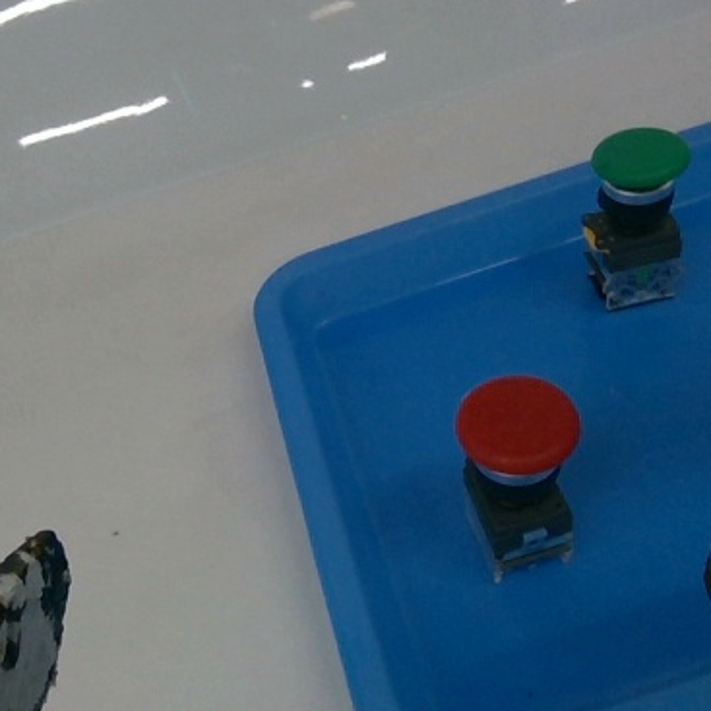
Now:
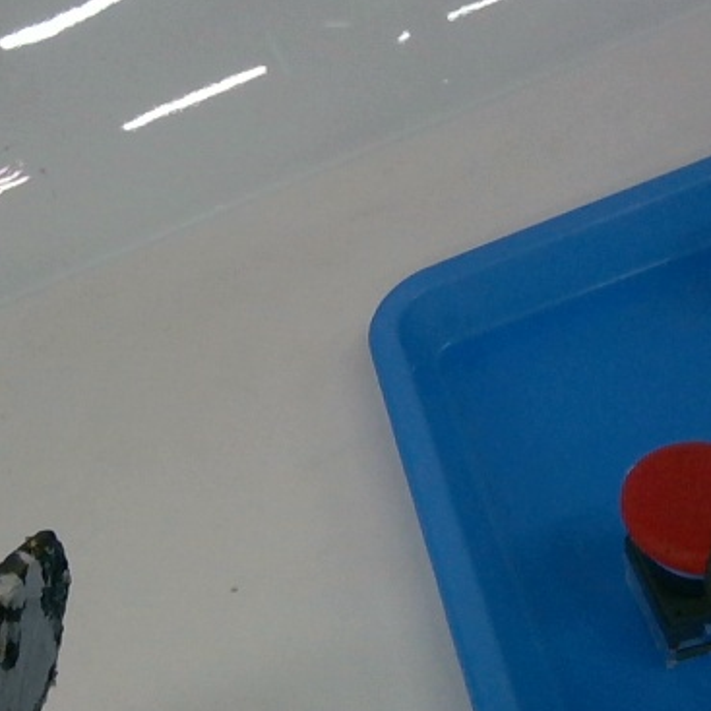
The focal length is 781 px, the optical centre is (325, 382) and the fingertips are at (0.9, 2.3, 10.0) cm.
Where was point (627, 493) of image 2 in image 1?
[462, 414]
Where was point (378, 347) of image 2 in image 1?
[262, 319]
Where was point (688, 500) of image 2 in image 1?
[511, 418]
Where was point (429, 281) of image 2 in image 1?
[310, 264]
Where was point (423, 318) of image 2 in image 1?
[303, 297]
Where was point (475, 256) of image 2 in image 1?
[352, 244]
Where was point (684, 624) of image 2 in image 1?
[506, 534]
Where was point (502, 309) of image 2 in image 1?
[374, 293]
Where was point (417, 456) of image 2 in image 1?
[293, 414]
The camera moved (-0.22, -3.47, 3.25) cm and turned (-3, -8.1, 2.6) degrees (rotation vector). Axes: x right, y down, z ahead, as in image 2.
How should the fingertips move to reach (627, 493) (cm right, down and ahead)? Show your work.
In image 1: (462, 414)
Lens distortion: small
Corrected for the turn = (462, 414) rotated by (3, 8.1, -2.6) degrees = (580, 364)
Disparity in y = 364 - 493 = -129 px
Pixels from centre = 364 - 382 = -18 px
Depth = (focal length * move down - pixels from centre * move ahead) / disparity = (781 * (-3.47) - (-18) * 3.25) / (-129) = (-2710.07 - (-58.5)) / (-129) = -2651.57 / (-129) = 20.6 cm
Right of the camera = (x - centre x) * depth / focal length = (627 - 325) * 20.6 / 781 = 8.0 cm
Down from the camera = (y - centre y) * depth / focal length = (493 - 382) * 20.6 / 781 = 2.9 cm
From the fingertips = (right, down, depth) - fingertips = (8.0, 2.9, 20.6) - (0.9, 2.3, 10.0) = (7.1, 0.6, 10.6) cm
If I closed now, would that point be between the fingertips? no
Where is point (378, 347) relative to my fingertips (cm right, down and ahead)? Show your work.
In image 1: (262, 319)
Lens distortion: small
Corrected for the turn = (262, 319) rotated by (3, 8.1, -2.6) degrees = (369, 278)
Disparity in y = 278 - 347 = -69 px
Pixels from centre = 278 - 382 = -104 px
Depth = (focal length * move down - pixels from centre * move ahead) / disparity = (781 * (-3.47) - (-104) * 3.25) / (-69) = (-2710.07 - (-338)) / (-69) = -2372.07 / (-69) = 34.4 cm
Right of the camera = (x - centre x) * depth / focal length = (378 - 325) * 34.4 / 781 = 2.3 cm
Down from the camera = (y - centre y) * depth / focal length = (347 - 382) * 34.4 / 781 = -1.5 cm
From the fingertips = (right, down, depth) - fingertips = (2.3, -1.5, 34.4) - (0.9, 2.3, 10.0) = (1.4, -3.8, 24.4) cm
If I closed now, would that point be between the fingertips? no
